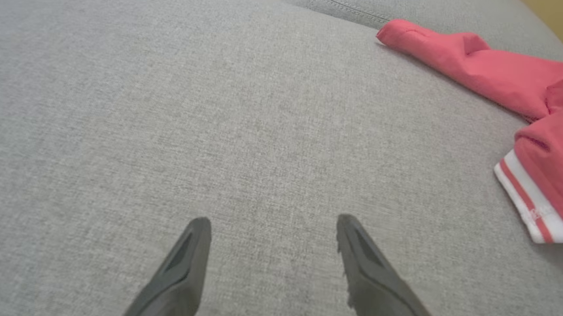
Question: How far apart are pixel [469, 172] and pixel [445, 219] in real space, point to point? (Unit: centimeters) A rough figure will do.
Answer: Just about 5 cm.

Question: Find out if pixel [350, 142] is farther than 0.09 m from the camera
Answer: Yes

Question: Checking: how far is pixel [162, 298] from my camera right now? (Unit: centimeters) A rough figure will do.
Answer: The camera is 7 cm from pixel [162, 298].

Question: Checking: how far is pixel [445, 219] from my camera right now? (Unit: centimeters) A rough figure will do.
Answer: About 16 cm.

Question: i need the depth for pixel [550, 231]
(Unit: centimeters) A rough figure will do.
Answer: 15 cm or so.

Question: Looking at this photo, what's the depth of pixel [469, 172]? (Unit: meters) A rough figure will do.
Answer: Looks like 0.19 m.

